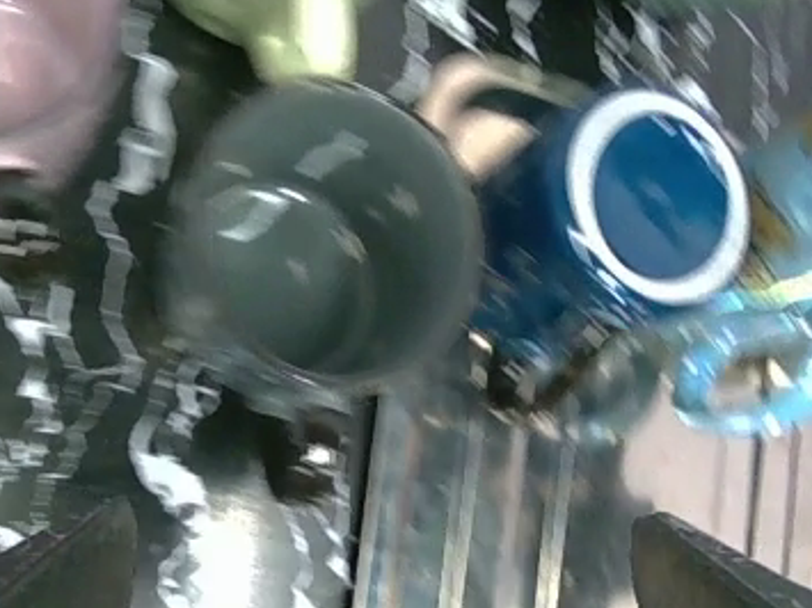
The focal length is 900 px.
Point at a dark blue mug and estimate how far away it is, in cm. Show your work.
Pixel: (616, 220)
Opposite edges: (602, 92), (612, 332)
Apparent span = √((612 − 602)² + (332 − 92)²) = 240 px
Actual span ≈ 8.0 cm
Distance = focal length × actual span ÷ apparent span = 900 × 8.0 ÷ 240 = 30.0 cm
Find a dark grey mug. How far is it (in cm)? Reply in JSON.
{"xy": [321, 266], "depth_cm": 34.1}
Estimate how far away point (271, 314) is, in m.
0.33
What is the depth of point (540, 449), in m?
0.37
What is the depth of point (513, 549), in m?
0.37
